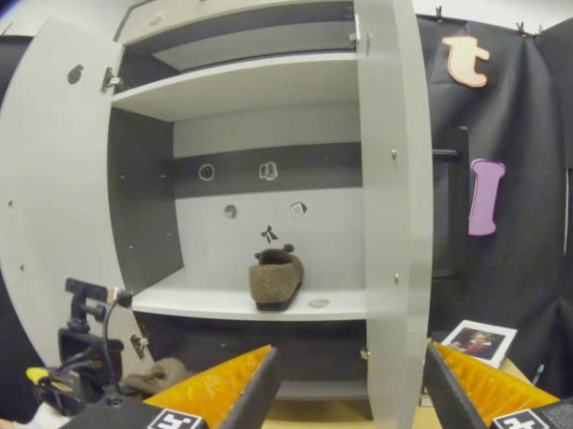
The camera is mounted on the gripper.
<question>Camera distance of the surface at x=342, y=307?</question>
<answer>45.6 centimeters</answer>
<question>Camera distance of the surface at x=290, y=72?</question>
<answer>46.0 centimeters</answer>
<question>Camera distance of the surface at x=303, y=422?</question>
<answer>48.3 centimeters</answer>
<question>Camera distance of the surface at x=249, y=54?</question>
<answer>66.9 centimeters</answer>
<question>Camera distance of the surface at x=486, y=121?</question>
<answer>81.9 centimeters</answer>
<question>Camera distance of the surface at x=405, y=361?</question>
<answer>17.5 centimeters</answer>
